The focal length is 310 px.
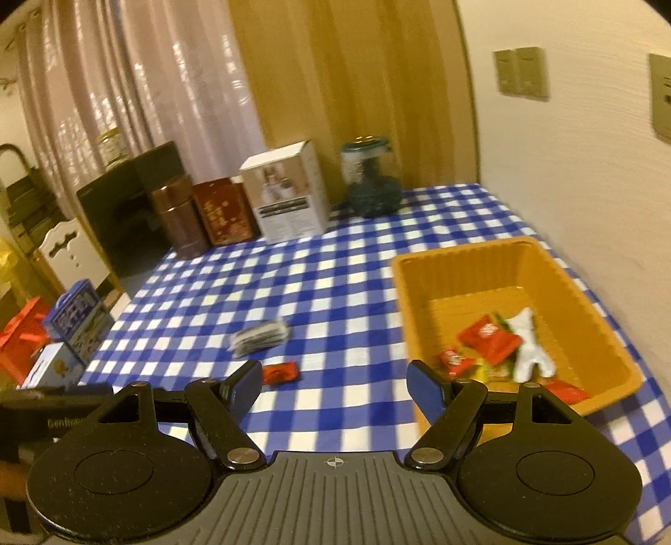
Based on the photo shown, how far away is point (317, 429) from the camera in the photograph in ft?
0.999

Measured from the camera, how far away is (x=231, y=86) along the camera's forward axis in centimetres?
126.9

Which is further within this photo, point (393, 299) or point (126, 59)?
point (126, 59)

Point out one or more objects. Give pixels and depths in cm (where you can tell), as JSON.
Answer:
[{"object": "dark clear-wrapped packet", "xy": [260, 338]}, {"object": "red candy", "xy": [280, 372], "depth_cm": 36.1}, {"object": "orange tray", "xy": [461, 268], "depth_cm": 40.0}]

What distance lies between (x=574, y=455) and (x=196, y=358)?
0.474 meters

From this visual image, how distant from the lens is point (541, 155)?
41.4 cm

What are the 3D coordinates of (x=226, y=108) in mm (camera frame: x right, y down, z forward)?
(-551, -933, 1348)

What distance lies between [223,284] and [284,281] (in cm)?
13.9

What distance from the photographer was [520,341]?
0.952 feet

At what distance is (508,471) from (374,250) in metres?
0.533

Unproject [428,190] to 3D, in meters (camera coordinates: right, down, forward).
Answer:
(0.237, -0.250, 0.734)

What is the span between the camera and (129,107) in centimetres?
121.1

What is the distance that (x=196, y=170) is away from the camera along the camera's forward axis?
5.037 feet

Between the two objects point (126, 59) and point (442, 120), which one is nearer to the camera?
point (442, 120)

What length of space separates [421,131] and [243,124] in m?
1.108

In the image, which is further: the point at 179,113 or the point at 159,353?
the point at 179,113

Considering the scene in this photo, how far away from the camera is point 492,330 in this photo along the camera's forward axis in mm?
308

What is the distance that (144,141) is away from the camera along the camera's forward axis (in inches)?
52.68
